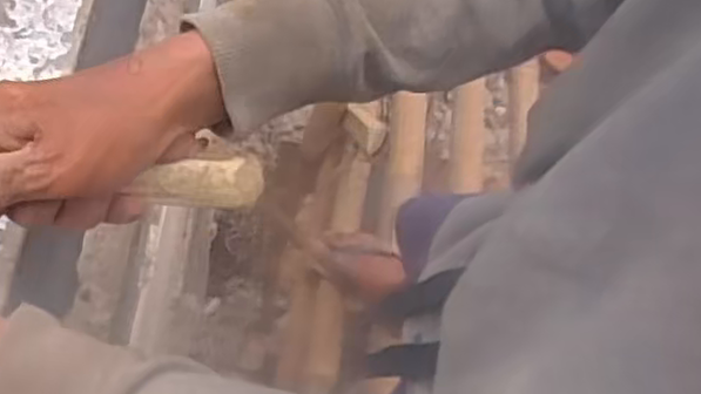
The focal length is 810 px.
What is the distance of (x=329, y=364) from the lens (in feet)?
4.447

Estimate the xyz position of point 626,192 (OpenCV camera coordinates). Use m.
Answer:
(0.104, -0.003, 0.346)

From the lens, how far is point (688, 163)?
12.49 inches

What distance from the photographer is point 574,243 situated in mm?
375

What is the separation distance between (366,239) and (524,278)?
1.036 m

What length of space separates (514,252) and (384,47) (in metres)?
0.115

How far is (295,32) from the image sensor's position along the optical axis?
14.79 inches

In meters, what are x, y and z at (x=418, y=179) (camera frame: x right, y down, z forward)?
(0.108, -0.033, 1.463)

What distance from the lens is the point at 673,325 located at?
10.37 inches

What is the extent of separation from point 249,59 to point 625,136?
16.0cm

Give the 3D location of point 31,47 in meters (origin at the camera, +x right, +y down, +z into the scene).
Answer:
(-0.239, -0.111, 0.564)

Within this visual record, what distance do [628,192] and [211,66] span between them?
180mm

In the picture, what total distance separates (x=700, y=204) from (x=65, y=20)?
17.47 inches

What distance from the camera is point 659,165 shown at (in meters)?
0.330

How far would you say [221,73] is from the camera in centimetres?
37.5

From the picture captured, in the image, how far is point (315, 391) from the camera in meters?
1.366

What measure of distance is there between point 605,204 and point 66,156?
225mm

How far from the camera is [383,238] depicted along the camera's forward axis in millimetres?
1438
